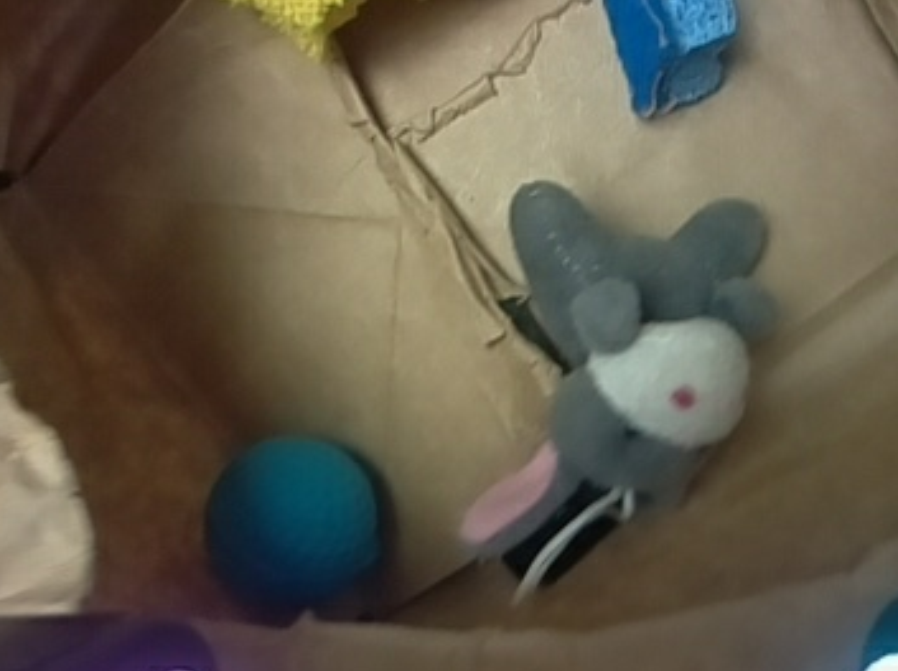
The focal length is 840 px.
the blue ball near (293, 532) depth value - 18.8 cm
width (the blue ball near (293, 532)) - 3.9 cm
